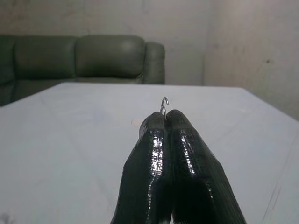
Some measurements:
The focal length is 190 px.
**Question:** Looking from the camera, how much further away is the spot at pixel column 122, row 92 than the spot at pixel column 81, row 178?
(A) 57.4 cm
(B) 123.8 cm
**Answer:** (A)

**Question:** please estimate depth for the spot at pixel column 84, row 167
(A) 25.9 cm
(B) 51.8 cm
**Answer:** (A)

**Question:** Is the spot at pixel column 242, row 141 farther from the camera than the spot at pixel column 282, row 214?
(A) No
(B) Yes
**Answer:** (B)

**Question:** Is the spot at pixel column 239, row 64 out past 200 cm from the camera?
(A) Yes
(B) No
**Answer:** (B)

